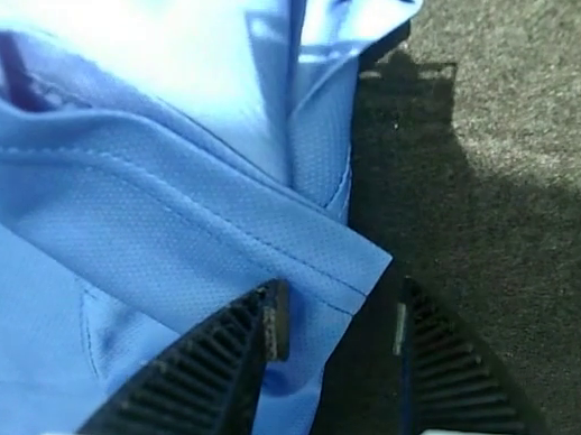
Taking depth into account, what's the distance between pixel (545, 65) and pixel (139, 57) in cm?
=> 9.4
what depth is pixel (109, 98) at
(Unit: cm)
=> 12.0
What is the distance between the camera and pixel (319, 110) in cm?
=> 12.1
